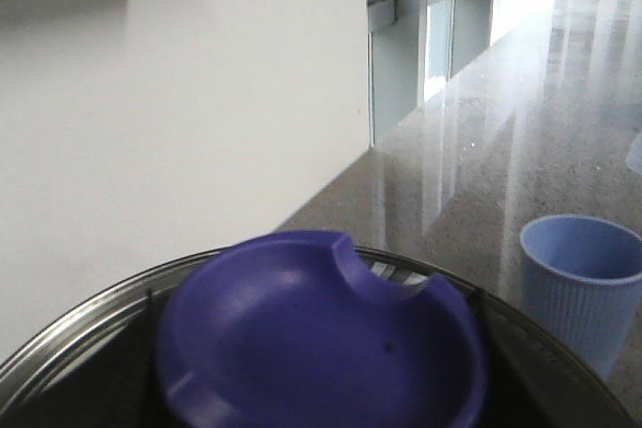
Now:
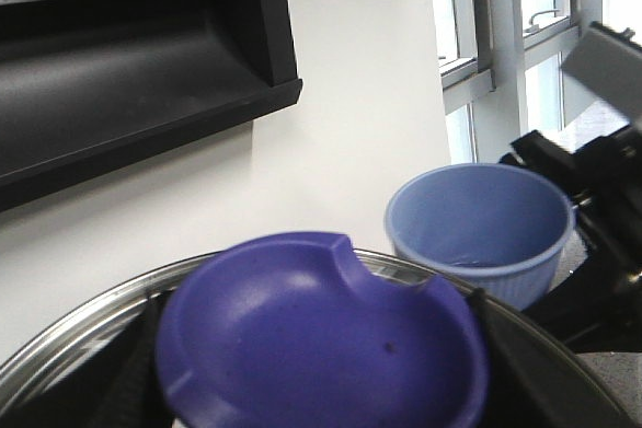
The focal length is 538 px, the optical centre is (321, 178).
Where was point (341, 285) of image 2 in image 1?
moved
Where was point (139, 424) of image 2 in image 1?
on the gripper
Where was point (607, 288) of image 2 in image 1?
out of view
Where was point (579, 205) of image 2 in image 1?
out of view
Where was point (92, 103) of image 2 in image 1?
out of view
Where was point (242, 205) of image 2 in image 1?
[111, 88]
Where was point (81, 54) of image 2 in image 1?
out of view
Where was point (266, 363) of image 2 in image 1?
moved
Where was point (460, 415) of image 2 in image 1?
on the gripper
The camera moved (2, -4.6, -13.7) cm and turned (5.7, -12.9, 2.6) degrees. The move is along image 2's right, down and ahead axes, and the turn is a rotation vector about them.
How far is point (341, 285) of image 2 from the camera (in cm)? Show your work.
Match in image 1: it moved, so can't triangulate
Depth ~ 10.4 cm
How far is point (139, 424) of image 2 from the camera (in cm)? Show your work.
Match in image 1: it moves with the camera, so can't triangulate
Depth ~ 8.1 cm
